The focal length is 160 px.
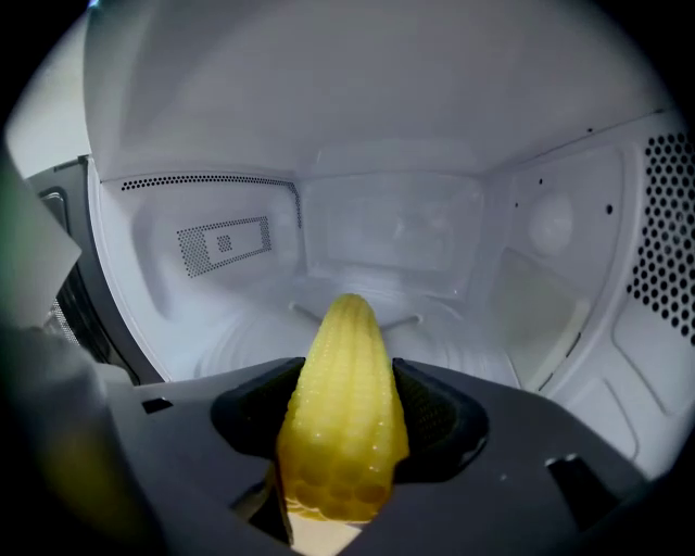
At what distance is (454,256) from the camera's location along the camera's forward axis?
0.214 m

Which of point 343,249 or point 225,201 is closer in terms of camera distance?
point 225,201

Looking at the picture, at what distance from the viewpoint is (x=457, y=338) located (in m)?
0.158

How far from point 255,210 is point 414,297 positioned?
0.863ft

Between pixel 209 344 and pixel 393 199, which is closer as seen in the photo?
pixel 209 344

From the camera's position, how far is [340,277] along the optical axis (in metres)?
0.292

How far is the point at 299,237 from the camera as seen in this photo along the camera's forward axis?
279 millimetres

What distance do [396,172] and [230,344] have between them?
0.286 meters

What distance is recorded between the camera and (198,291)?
0.486 ft

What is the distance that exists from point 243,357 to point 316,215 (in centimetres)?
22.8

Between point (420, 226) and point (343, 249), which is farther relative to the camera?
point (343, 249)

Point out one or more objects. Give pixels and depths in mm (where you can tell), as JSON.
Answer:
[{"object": "microwave", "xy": [392, 240], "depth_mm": 243}, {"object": "yellow corn", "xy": [341, 412]}]

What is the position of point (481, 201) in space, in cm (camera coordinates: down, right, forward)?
(-9.8, 17.2, 16.6)

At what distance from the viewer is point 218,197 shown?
0.146 m

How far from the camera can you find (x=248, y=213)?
0.193m

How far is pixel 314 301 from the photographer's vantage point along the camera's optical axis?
229mm

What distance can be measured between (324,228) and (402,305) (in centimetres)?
17.6

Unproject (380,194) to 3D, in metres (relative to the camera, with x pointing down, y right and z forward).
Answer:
(-0.117, 0.046, 0.216)
